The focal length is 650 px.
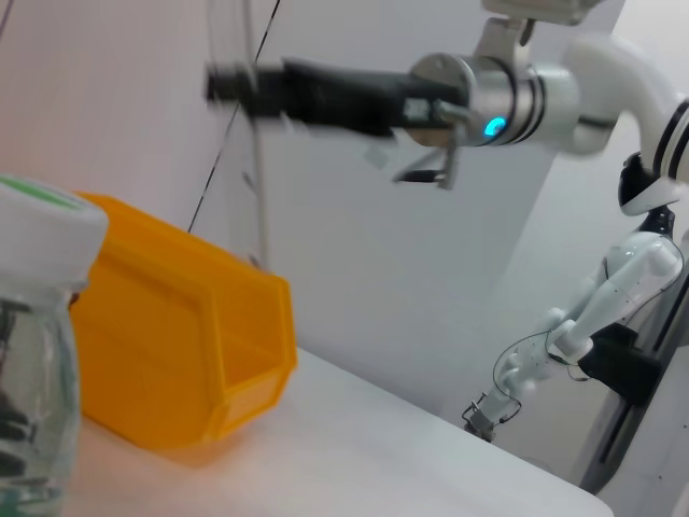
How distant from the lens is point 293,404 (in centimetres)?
62.4

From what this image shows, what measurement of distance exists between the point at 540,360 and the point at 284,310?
1473mm

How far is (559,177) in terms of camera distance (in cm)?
229.4

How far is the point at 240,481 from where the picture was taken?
0.44m

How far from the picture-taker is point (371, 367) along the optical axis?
83.5 cm

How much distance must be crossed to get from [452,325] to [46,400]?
0.69m

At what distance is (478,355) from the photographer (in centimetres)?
239.7

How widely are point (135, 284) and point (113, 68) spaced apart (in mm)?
274

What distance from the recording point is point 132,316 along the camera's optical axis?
1.380ft

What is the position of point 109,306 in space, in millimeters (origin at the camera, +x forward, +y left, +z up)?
(425, 147, -29)

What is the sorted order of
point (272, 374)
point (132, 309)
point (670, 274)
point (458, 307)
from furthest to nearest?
point (670, 274)
point (458, 307)
point (272, 374)
point (132, 309)

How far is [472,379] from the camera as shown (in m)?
2.41

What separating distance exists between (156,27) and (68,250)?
1.769 ft

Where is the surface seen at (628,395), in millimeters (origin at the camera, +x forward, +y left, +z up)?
(1840, -807, -375)

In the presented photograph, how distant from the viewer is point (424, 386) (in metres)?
0.82

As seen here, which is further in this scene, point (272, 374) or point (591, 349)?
point (591, 349)

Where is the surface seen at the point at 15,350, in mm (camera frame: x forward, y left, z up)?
(154, 75, -21)

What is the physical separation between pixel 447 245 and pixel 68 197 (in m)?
0.68

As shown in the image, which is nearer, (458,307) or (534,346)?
(458,307)

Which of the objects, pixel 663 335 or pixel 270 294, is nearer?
pixel 270 294

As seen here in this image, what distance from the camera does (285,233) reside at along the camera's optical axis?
2.803 ft

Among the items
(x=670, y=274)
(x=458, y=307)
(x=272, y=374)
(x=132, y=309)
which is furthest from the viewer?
(x=670, y=274)

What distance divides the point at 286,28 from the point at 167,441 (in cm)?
58.6
